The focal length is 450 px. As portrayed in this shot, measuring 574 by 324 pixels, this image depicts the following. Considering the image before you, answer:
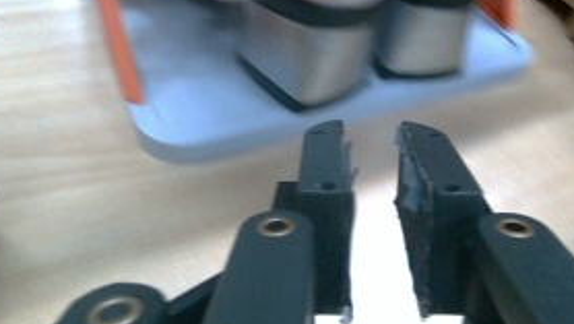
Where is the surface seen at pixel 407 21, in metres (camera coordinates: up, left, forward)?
(0.067, -0.058, 0.210)

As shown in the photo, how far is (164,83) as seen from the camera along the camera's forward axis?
21.7cm

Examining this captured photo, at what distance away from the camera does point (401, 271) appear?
175mm

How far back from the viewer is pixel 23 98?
21.5 cm

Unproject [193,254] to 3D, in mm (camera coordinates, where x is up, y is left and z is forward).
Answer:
(-35, 34, 172)

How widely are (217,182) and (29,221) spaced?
0.069m

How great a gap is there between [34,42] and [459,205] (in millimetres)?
235

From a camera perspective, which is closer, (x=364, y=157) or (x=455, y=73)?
(x=364, y=157)

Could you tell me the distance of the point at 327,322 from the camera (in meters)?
0.159

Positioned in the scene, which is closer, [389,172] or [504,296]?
[504,296]

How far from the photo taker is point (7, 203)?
18.0 cm

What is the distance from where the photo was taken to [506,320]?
0.061 metres

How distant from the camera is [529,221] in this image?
7.3 centimetres

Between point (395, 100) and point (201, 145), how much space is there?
10.2 cm

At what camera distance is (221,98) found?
215 mm

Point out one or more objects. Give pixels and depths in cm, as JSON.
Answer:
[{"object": "sandals", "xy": [360, 13], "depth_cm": 18.1}]

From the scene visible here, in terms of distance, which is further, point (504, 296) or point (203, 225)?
point (203, 225)

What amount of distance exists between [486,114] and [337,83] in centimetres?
9.7
